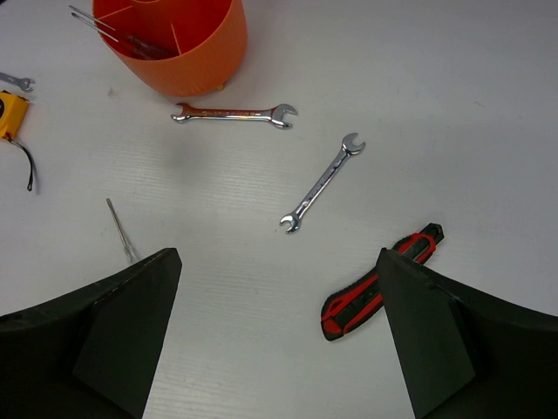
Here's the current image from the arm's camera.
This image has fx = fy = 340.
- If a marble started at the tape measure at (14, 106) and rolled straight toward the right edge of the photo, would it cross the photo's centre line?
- yes
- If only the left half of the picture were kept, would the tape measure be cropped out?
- no
